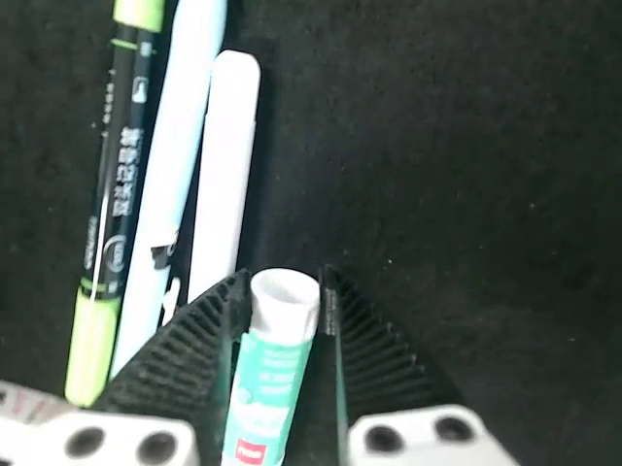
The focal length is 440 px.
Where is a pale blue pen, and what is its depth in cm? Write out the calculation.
Location: (199, 19)
Edge pixels: (144, 184), (187, 192)
Size in the image = √((187 − 144)² + (192 − 184)²) = 44 px
Physical size ≈ 1.1 cm
Distance from the camera = focal length × physical size / size in the image = 440 × 1.1 / 44 = 11.0 cm
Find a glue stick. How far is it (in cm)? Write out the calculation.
Location: (275, 347)
Edge pixels: (237, 364), (302, 375)
Size in the image = √((302 − 237)² + (375 − 364)²) = 66 px
Physical size ≈ 2.0 cm
Distance from the camera = focal length × physical size / size in the image = 440 × 2.0 / 66 = 13.3 cm
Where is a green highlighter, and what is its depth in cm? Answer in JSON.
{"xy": [111, 232], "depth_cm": 11.7}
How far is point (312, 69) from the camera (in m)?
0.111
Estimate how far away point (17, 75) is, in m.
0.116
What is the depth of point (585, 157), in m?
0.115
